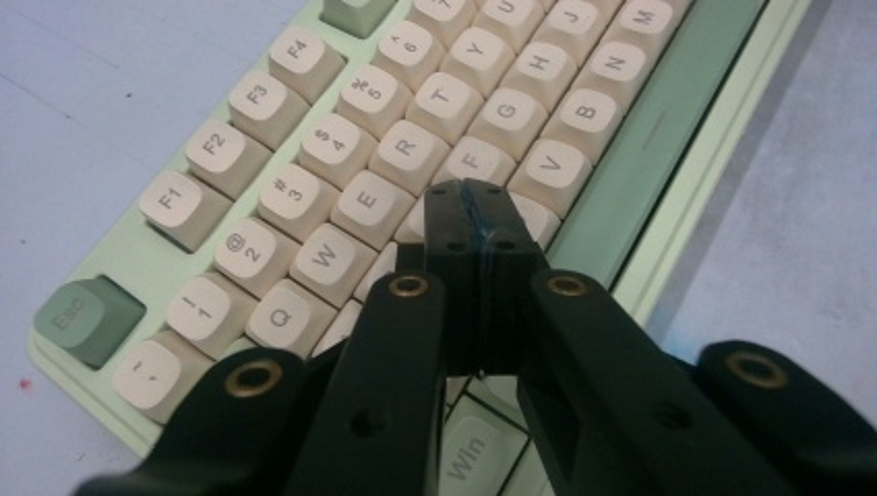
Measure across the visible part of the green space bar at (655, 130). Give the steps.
True size ≈ 1.7 cm
Endpoints: (627, 115), (685, 146)
Apparent size = √((685 − 627)² + (146 − 115)²) = 66 px
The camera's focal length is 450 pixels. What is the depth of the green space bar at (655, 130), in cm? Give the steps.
Depth = focal length × true size / apparent size = 450 × 1.7 / 66 = 11.6 cm
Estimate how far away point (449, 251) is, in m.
0.084
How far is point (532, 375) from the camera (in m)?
0.083
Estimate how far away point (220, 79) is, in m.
0.188
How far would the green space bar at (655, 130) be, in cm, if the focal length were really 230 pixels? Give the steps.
Depth = focal length × true size / apparent size = 230 × 1.7 / 66 = 5.9 cm
